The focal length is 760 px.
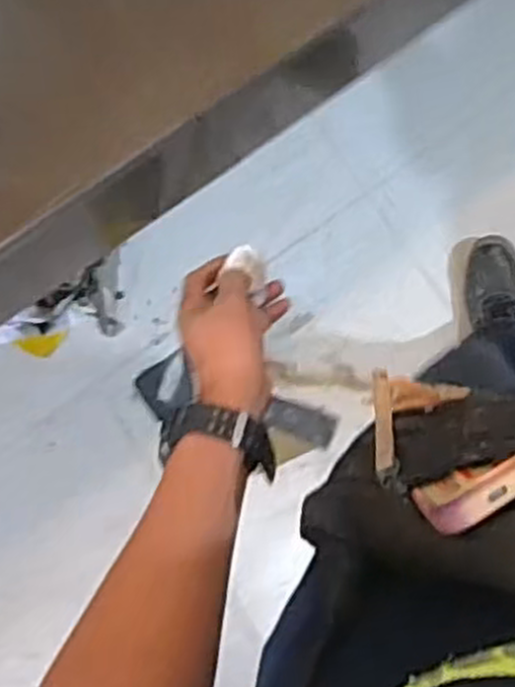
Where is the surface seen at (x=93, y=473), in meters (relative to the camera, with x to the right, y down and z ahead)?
(-0.297, 0.227, 1.603)

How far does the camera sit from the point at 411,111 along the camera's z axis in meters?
1.361

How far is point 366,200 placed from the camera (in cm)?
142.0

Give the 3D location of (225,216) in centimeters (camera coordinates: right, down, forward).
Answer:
(-5.7, -23.4, 139.8)

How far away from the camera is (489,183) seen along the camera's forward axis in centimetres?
139.2

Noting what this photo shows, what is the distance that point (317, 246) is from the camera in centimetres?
143.2

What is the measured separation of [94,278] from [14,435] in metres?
0.329

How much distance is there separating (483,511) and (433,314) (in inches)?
44.36

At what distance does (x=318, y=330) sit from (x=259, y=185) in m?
0.295

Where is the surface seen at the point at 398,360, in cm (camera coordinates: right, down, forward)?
(27.0, 2.9, 146.7)

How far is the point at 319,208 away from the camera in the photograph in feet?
4.637

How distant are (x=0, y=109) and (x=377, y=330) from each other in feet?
2.988

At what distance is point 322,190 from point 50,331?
560mm

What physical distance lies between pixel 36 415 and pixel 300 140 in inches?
28.01

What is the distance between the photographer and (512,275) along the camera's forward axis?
51.25 inches

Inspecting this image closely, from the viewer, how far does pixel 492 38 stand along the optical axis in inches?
51.01

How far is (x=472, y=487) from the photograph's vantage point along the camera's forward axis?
0.355 metres

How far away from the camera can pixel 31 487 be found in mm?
1611
